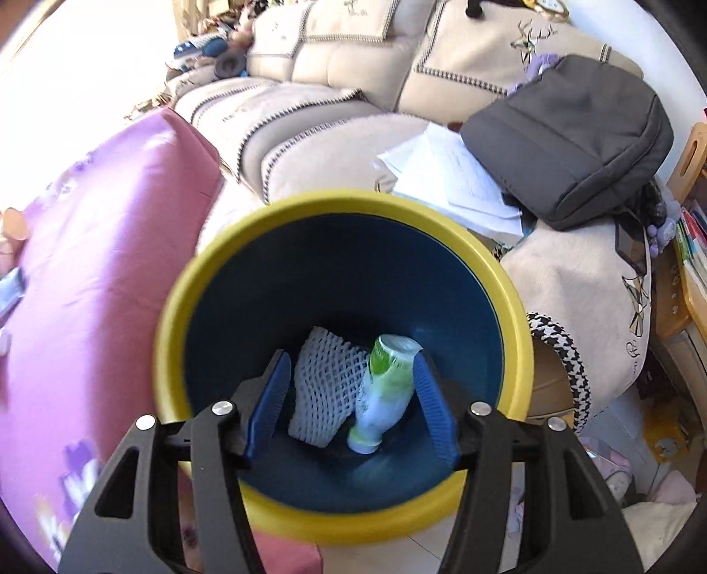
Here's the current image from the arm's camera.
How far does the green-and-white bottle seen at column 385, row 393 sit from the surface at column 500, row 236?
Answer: Approximately 307 millimetres.
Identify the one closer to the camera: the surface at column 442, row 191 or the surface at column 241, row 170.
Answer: The surface at column 442, row 191, it seems.
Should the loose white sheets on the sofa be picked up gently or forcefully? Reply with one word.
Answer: Gently
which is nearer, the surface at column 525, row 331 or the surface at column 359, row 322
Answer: The surface at column 525, row 331 is closest.
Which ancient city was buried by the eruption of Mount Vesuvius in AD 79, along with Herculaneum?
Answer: The Roman city of Pompeii was buried by that eruption.
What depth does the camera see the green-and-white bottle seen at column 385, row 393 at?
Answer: Somewhere near 188 millimetres.
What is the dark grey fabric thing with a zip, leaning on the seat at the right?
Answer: It looks like a dark grey backpack or bag.
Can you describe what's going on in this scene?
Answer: A two-fingered gripper is held over a round bin with a yellow rim and a dark inside, which has a small bottle and a piece of white netting in it. Behind it is a beige sofa with patterned covers, holding some papers and a dark bag. A pink cloth with purple flowers covers a surface on the left.
